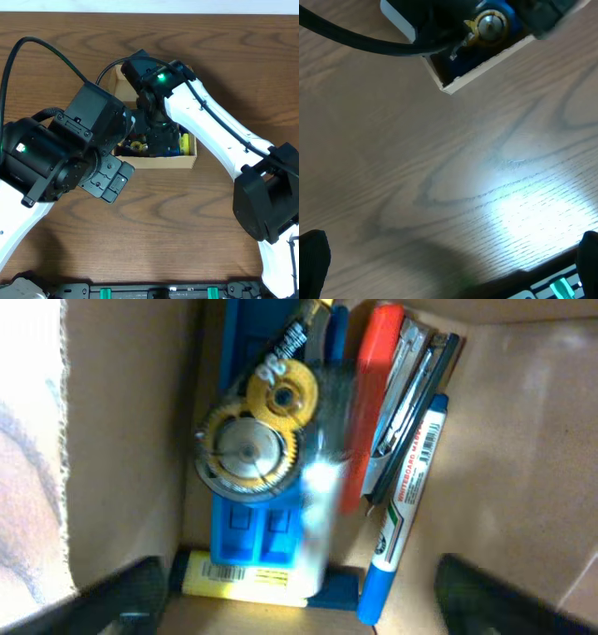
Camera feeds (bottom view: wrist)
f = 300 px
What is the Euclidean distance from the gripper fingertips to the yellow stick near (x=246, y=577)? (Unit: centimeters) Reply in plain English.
Straight-line range from the fingertips to the yellow stick near (x=246, y=577): 10 centimeters.
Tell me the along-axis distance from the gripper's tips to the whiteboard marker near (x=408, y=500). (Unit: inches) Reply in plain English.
For the fingertips to be even with the whiteboard marker near (x=408, y=500), the arm must advance 3 inches.
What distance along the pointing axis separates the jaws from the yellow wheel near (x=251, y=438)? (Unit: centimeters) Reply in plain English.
The along-axis distance from the fingertips to the yellow wheel near (x=251, y=438) works out to 5 centimeters.
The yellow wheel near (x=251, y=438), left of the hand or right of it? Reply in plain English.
From the hand's current position, the yellow wheel near (x=251, y=438) is to the left.
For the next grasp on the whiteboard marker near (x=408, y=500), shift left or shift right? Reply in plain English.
To reach the whiteboard marker near (x=408, y=500), the hand has to go right.
